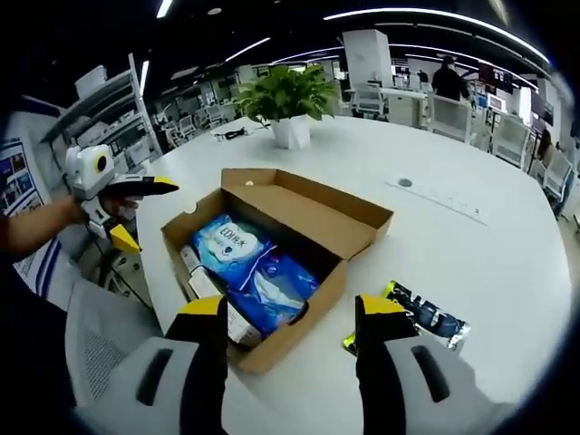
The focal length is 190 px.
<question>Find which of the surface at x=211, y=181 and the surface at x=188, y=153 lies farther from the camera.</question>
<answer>the surface at x=188, y=153</answer>
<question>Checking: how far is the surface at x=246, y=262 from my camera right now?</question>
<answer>approximately 0.276m</answer>
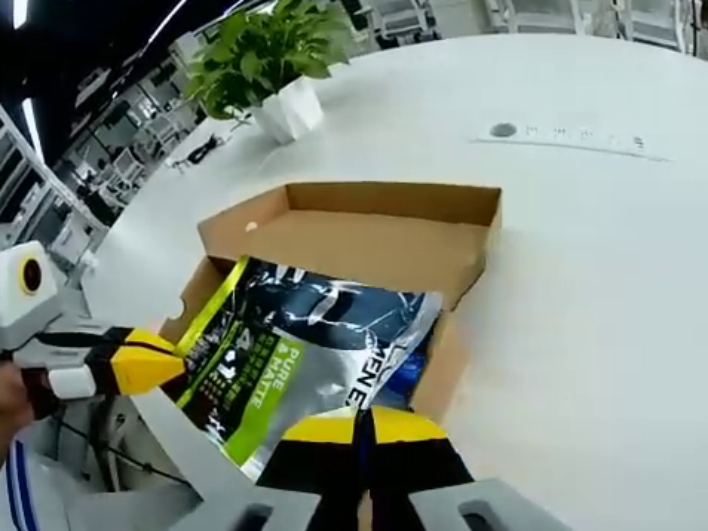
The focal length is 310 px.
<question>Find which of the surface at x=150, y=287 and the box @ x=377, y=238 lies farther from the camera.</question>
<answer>the surface at x=150, y=287</answer>
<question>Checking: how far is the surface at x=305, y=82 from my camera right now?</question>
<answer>approximately 0.590m</answer>
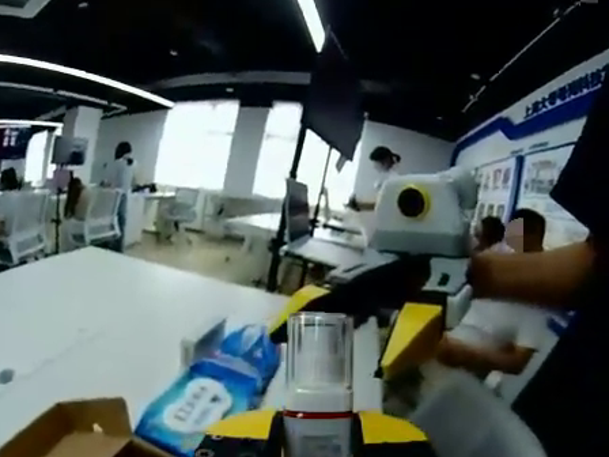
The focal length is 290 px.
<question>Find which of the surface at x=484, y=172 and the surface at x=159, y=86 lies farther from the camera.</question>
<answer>the surface at x=159, y=86</answer>
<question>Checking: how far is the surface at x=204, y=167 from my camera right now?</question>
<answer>approximately 4.769m</answer>
